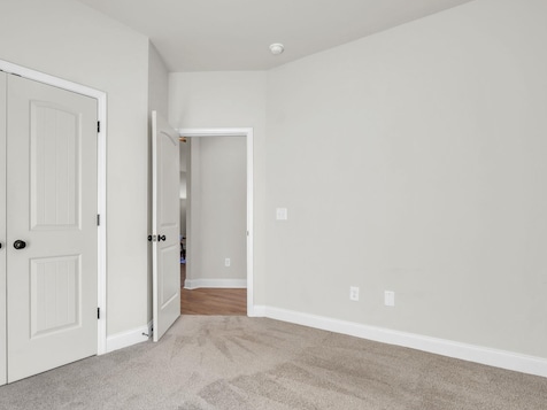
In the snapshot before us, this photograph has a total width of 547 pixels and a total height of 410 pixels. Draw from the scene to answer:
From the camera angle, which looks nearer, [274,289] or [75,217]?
[75,217]

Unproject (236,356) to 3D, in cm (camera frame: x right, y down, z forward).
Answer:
(-30, 120, 259)

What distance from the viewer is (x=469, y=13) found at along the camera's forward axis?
2702mm

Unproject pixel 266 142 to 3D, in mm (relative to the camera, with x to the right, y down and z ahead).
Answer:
(-92, -695, 3807)

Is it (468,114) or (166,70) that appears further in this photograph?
(166,70)

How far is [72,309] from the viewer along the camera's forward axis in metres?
2.47

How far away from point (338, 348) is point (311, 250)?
0.99 metres

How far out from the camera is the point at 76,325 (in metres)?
2.48

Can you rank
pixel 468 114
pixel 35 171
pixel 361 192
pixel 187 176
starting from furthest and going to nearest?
pixel 187 176
pixel 361 192
pixel 468 114
pixel 35 171

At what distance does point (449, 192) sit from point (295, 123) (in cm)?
164

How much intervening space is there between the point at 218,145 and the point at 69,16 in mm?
2930

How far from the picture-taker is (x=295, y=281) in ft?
11.7

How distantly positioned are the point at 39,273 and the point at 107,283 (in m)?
0.52

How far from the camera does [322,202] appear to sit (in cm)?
340

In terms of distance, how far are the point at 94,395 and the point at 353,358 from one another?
1839mm

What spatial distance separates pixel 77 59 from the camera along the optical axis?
255 centimetres

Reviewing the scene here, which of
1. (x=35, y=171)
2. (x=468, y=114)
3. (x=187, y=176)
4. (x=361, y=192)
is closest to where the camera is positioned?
(x=35, y=171)

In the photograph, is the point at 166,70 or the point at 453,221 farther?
the point at 166,70

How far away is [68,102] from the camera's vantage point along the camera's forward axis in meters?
2.48

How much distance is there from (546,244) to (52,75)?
369 cm

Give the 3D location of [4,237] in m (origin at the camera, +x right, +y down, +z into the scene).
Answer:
(-1.77, 0.21, 2.11)

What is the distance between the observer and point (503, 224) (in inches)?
99.9

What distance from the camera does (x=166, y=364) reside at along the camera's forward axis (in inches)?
95.1
